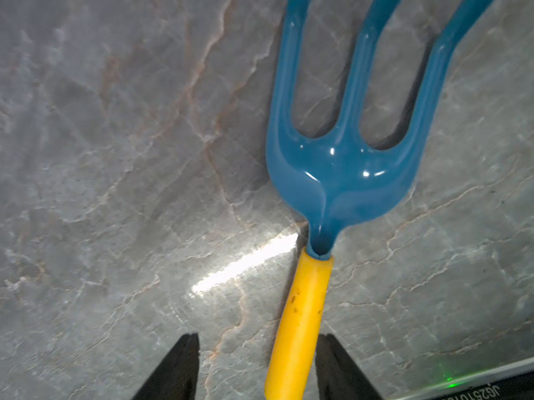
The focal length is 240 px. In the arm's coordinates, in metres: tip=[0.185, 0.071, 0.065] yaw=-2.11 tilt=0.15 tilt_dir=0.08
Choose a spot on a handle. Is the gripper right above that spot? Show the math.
Handle: pixel (300, 331)
Going straight down, the gripper lands at: (264, 269)
Offset right in the image ≈ 0.021 m
Offset up in the image ≈ -0.020 m
Image right, in the arm's axes = (cos(yaw), sin(yaw)) = (cos(-2.11), sin(-2.11)) = (-0.513, -0.858)
Image up, in the arm's axes = (-sin(yaw), cos(yaw)) = (0.858, -0.513)
Move = offset right * image right + offset up * image up = 0.021 * (-0.513, -0.858) + (-0.020) * (0.858, -0.513) = (-0.028, -0.008) m
Target = tip + move = (0.185, 0.071) + (-0.028, -0.008) = (0.157, 0.063) m
Length of the move = sqrt((-0.028)^2 + (-0.008)^2) = 0.029 m
Lined up (within 0.02 m)? 0.029 >= 0.02, so no
